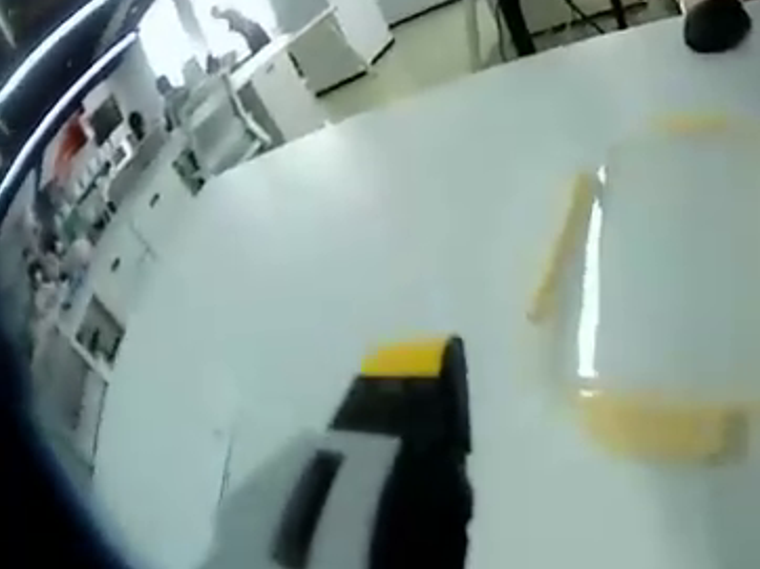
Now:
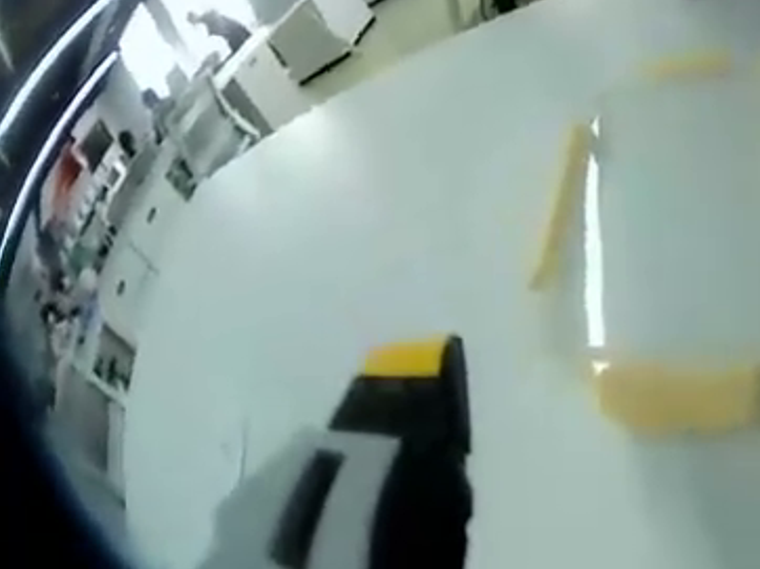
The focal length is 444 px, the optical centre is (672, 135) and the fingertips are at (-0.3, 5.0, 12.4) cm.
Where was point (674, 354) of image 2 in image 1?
[659, 389]
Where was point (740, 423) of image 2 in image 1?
[715, 454]
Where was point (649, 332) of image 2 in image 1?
[638, 367]
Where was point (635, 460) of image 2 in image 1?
[622, 481]
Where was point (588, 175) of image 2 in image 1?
[592, 219]
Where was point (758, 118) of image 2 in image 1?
[752, 179]
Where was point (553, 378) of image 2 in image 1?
[546, 404]
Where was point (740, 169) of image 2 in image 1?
[730, 225]
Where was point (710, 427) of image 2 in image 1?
[689, 457]
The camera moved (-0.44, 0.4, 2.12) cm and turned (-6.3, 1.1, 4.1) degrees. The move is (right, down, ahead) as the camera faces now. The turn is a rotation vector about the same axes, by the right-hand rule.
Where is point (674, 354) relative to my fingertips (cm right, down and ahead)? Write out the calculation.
Same point in image 1: (659, 389)
Lens distortion: too large to triangulate
Estimated depth ≈ 17.1 cm
Right of the camera ≈ 0.1 cm
Down from the camera ≈ 9.2 cm
Offset = (right, down, depth) - fingertips = (0.1, 9.2, 17.1) - (-0.3, 5.0, 12.4) = (0.4, 4.2, 4.7) cm
Between the fingers? no
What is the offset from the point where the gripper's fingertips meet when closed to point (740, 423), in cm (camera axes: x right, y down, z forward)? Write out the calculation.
Same point in image 1: (715, 454)
Lens distortion: too large to triangulate
Estimated depth ≈ 14.3 cm
Right of the camera ≈ 2.6 cm
Down from the camera ≈ 11.0 cm
Offset = (right, down, depth) - fingertips = (2.6, 11.0, 14.3) - (-0.3, 5.0, 12.4) = (2.9, 6.0, 1.9) cm
Between the fingers? no
